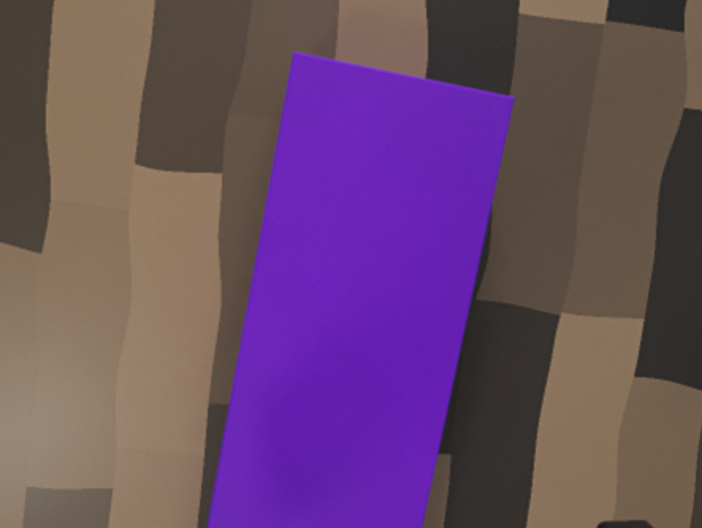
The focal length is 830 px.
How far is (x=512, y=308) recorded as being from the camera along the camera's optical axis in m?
0.199

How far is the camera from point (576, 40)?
0.632ft

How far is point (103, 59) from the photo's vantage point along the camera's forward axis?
187mm

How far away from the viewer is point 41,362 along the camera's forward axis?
0.194m

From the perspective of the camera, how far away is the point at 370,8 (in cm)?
18.9

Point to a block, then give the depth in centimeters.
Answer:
(351, 343), 16.9 centimeters

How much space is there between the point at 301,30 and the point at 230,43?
0.016m

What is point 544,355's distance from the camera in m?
0.201

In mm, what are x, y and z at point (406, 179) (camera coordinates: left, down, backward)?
(-11, -17, -166)

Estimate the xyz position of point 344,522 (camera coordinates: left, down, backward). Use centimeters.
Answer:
(0.1, 5.4, -17.4)

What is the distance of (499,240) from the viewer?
19.7cm

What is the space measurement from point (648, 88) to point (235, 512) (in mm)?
133

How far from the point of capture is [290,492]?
0.566 ft
